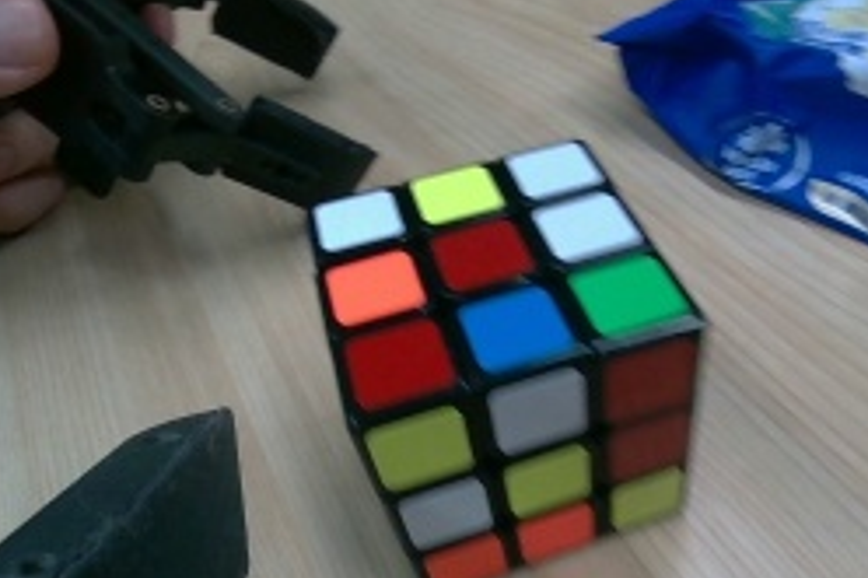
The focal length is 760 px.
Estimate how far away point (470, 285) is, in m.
0.126
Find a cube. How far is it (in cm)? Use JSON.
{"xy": [505, 355], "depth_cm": 11.7}
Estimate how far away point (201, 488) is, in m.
0.083
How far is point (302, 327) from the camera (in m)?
0.204
